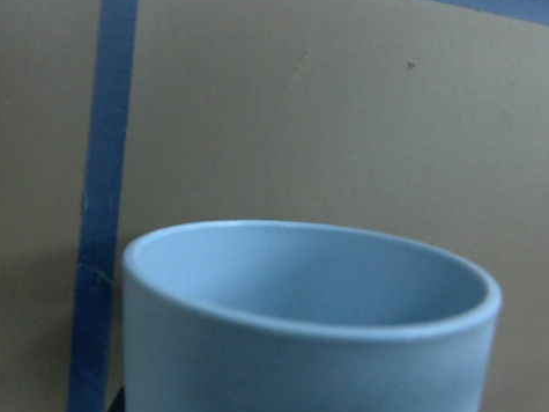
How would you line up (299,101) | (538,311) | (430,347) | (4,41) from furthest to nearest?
(538,311) → (299,101) → (4,41) → (430,347)

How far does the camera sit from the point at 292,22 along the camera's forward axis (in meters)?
0.17

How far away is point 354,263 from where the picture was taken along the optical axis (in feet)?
0.56

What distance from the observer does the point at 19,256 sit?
14.3 cm

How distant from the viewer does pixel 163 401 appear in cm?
10.6

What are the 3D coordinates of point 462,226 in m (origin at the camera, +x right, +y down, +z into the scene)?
(0.064, 0.007, 0.189)

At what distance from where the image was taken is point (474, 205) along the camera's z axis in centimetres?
19.0

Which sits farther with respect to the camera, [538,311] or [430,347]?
[538,311]

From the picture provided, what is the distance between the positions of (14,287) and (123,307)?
3.0 centimetres

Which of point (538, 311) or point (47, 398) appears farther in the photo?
point (538, 311)

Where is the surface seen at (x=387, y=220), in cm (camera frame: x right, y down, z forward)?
(3.7, 0.5, 17.9)

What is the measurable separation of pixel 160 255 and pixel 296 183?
48 millimetres

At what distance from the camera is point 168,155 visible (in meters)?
0.15

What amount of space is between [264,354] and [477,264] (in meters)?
0.12

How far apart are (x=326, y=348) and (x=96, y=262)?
79mm

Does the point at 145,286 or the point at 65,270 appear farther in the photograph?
the point at 65,270

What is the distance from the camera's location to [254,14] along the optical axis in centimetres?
16.2

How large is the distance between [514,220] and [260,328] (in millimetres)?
132

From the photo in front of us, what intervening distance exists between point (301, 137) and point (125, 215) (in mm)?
59

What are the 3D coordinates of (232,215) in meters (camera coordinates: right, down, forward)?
(-0.013, 0.003, 0.162)

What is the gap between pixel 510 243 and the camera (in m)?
0.20

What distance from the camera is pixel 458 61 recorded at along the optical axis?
0.18m

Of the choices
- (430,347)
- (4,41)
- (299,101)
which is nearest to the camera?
(430,347)
